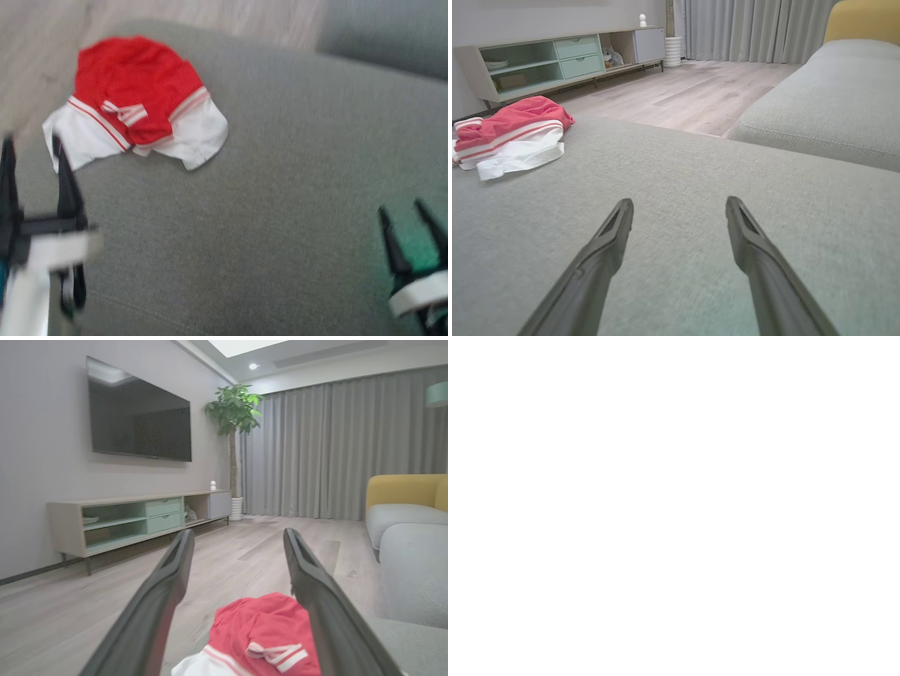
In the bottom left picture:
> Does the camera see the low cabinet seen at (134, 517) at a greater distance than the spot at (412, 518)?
Yes
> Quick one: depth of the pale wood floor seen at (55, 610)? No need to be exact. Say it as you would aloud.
One hundred eighteen centimetres
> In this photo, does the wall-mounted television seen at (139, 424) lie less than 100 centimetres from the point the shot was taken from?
No
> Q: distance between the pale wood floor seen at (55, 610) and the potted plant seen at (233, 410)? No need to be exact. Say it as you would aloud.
Two hundred ninety-five centimetres
